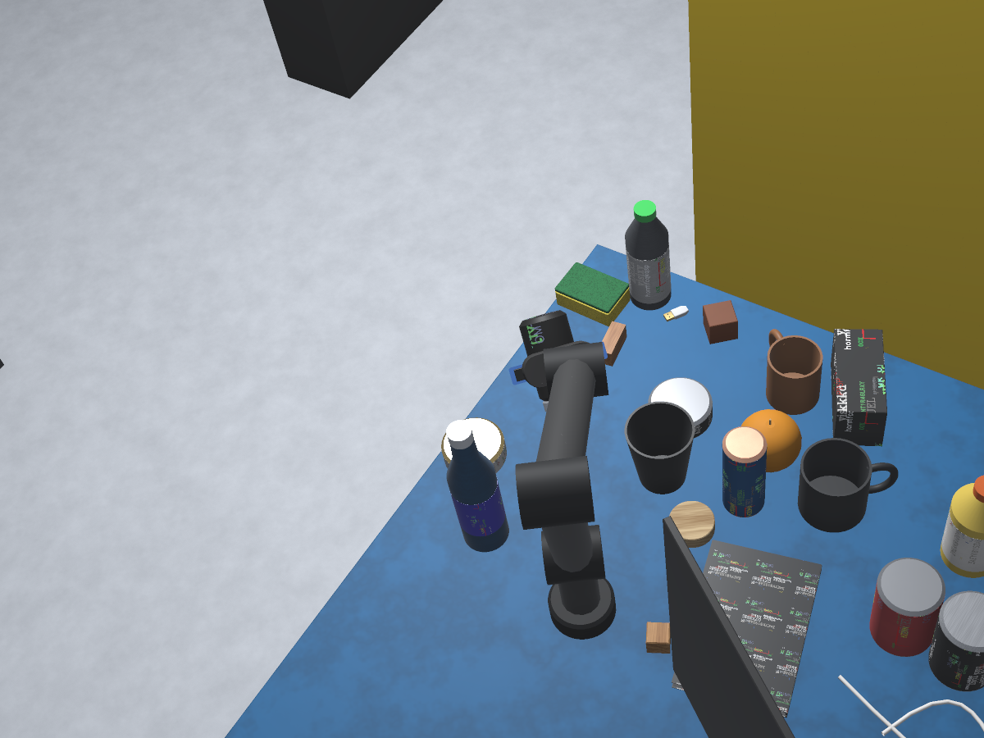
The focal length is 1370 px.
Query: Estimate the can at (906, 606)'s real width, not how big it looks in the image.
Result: 0.2 feet
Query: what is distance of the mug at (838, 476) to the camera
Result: 5.8 feet
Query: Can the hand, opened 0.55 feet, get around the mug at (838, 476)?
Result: yes
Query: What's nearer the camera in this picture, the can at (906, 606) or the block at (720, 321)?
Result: the can
